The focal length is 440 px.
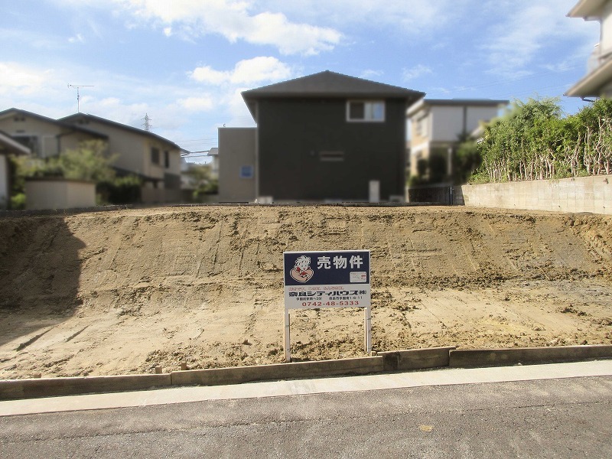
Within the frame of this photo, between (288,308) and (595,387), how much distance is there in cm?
272

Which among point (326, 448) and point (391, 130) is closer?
point (326, 448)

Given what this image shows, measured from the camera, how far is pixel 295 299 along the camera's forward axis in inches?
170

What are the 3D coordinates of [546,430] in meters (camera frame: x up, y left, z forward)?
(-1.36, -1.63, 2.97)

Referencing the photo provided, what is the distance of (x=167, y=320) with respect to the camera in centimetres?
585

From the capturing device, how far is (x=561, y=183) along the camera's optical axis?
9.66m

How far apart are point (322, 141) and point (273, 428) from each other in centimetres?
1436

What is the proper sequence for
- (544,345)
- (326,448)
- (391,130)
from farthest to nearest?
(391,130)
(544,345)
(326,448)

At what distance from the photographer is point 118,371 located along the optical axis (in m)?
4.20

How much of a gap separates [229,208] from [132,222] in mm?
2350

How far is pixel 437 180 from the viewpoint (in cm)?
901

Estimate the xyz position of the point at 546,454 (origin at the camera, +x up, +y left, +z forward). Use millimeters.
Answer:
(-1381, -1475, 2688)

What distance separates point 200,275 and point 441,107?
209 inches

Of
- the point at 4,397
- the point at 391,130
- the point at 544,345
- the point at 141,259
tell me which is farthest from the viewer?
the point at 391,130

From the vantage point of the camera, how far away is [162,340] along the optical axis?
5.06 meters

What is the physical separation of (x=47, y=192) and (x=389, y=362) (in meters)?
13.8

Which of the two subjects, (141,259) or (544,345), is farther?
(141,259)

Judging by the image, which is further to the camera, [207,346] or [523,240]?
[523,240]

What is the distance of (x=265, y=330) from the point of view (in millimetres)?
5262

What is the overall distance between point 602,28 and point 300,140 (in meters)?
11.7

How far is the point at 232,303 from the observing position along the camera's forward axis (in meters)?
6.41

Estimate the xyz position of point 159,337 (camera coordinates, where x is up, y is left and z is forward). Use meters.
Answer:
(-1.28, 1.73, 5.19)

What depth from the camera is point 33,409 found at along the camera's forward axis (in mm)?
3525
